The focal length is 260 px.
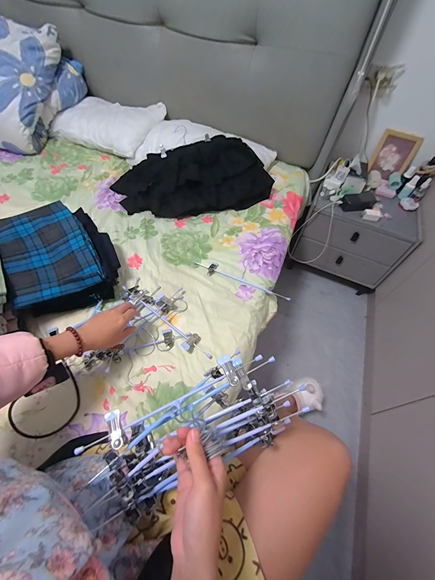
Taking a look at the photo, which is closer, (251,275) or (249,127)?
(251,275)

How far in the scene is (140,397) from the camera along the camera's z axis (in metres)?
0.546

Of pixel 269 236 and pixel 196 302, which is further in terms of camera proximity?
pixel 269 236

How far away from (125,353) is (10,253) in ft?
1.174

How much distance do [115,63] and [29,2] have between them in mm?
439

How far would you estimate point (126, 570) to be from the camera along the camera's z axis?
31.1 cm

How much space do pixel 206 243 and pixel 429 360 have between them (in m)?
0.747

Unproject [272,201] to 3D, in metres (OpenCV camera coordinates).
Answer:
(0.205, -0.331, 0.951)

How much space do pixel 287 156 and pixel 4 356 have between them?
1.155 meters

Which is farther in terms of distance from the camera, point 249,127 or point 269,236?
point 249,127

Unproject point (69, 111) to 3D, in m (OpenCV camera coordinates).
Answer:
(-0.623, -0.752, 1.065)

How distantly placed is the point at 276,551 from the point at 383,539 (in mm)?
600

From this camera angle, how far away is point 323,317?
3.955 ft

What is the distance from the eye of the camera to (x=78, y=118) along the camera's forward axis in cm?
104.8

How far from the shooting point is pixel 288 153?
42.59 inches

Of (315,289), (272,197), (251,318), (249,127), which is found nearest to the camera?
(251,318)

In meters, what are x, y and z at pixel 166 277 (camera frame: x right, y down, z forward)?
(-0.149, -0.037, 0.741)

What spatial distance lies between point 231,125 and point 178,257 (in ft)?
2.251

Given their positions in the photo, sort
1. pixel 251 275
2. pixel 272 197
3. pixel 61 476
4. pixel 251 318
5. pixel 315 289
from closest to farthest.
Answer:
pixel 61 476 < pixel 251 318 < pixel 251 275 < pixel 272 197 < pixel 315 289

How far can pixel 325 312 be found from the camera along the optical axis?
1.217 metres

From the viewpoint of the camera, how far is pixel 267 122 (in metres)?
1.035

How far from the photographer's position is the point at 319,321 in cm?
119.3

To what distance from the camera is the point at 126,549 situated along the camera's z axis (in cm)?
31.8
